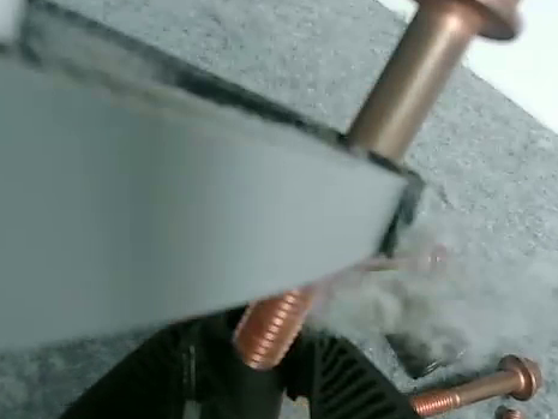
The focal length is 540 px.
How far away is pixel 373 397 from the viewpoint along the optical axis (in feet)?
0.312

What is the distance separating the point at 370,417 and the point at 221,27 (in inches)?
12.53

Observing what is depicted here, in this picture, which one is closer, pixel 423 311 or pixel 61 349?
pixel 61 349

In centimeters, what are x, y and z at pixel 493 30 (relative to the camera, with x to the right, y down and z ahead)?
(3.2, -2.7, 8.2)

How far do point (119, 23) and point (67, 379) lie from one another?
22.5 centimetres

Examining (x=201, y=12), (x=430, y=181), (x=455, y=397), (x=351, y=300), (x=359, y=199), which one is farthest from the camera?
(x=201, y=12)

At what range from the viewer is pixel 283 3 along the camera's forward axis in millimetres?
414

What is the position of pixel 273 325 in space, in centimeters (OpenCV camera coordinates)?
(-0.1, 2.1, 9.9)

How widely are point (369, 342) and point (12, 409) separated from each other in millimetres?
138

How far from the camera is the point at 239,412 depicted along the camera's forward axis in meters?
0.108

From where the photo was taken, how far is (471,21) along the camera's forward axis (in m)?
0.080

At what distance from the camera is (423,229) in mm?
294

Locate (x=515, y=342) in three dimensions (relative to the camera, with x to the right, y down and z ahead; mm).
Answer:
(115, 65, 262)

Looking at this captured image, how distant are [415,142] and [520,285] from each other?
0.362ft

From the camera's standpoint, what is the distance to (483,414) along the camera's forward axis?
228mm

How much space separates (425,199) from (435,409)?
132 millimetres

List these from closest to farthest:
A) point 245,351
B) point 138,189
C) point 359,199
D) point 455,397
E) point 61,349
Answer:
point 138,189 < point 359,199 < point 245,351 < point 61,349 < point 455,397

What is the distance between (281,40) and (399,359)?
0.238 m

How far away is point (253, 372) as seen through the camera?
10.5 centimetres

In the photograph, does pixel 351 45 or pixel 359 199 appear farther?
pixel 351 45

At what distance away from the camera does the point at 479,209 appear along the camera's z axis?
0.324m

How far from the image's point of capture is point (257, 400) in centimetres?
10.8
